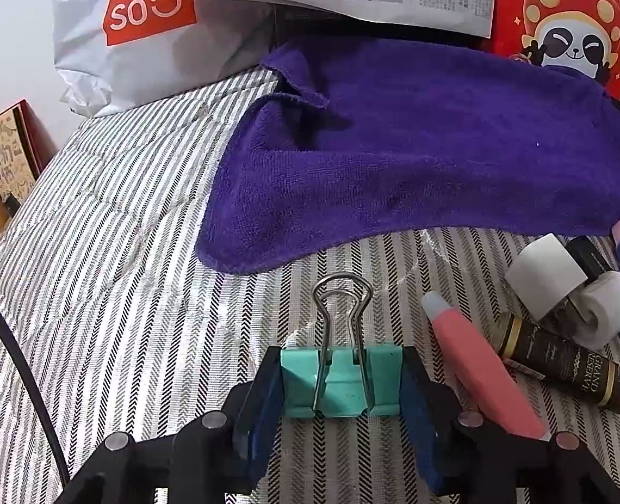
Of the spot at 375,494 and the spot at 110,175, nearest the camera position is the spot at 375,494.
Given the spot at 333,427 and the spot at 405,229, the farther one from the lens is the spot at 405,229.
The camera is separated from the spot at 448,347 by 4.5 inches.
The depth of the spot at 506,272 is 5.4 inches.
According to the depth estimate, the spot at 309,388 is 4.3 inches from the camera.
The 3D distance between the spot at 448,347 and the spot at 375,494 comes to 2.4 inches.
